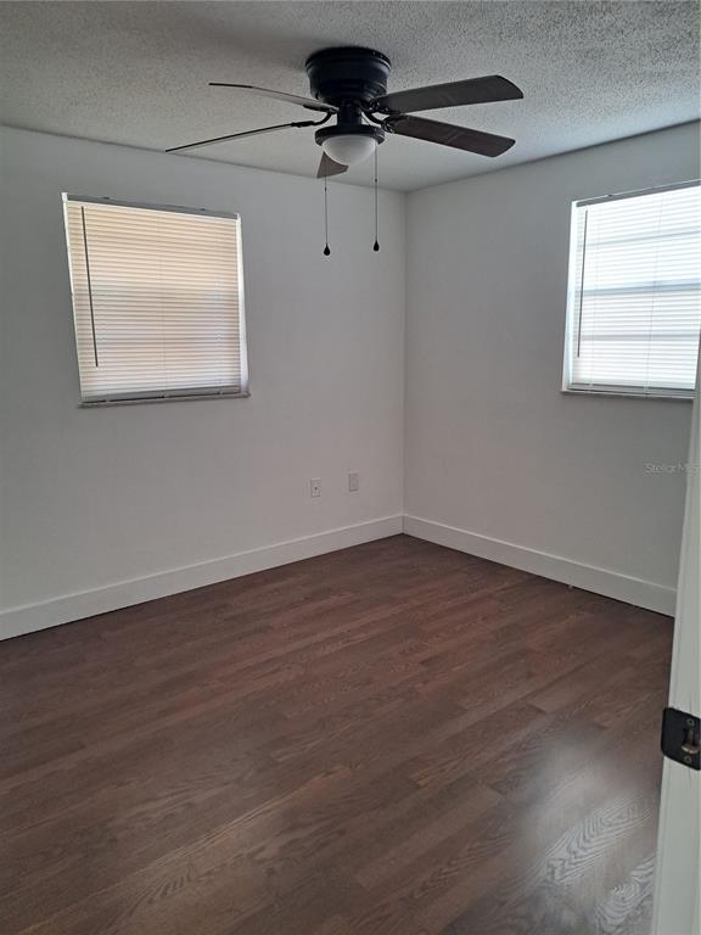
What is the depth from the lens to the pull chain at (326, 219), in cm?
233.4
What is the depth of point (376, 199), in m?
2.220
